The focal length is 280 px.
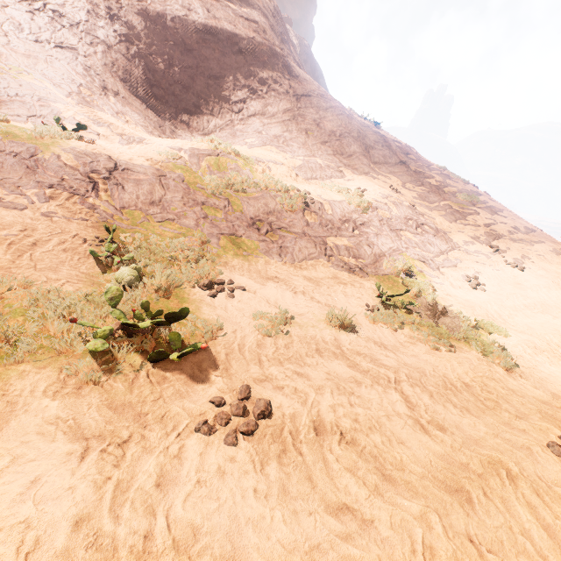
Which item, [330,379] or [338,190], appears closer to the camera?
[330,379]

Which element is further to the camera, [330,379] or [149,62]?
[149,62]

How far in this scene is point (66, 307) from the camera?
3430 millimetres

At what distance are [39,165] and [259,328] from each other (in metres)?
5.77

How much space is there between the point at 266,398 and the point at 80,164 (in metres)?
6.54

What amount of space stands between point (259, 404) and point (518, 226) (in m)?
15.5

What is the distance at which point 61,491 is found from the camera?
1794 millimetres

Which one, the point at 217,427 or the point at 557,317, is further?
the point at 557,317

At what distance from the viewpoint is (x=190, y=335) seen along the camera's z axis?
12.0ft

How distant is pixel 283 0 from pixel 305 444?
90.4m

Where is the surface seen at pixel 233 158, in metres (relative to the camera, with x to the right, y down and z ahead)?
(-1.51, -3.93, 9.02)

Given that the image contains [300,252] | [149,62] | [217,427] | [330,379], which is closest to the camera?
[217,427]

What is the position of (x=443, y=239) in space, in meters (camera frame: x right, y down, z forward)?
(6.13, -1.54, 10.57)

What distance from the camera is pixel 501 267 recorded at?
9.84 meters

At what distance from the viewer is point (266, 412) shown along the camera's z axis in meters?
2.71

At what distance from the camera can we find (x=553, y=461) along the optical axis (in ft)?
10.2

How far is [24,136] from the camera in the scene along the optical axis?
19.7ft

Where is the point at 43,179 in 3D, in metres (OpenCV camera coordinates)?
(-4.76, -2.03, 5.63)

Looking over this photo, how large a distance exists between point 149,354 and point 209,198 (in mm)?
5306

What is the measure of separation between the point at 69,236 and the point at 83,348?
118 inches

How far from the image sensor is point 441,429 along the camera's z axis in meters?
3.19

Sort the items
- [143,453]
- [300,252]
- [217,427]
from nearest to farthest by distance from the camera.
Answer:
1. [143,453]
2. [217,427]
3. [300,252]

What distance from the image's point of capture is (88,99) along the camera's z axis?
934 centimetres
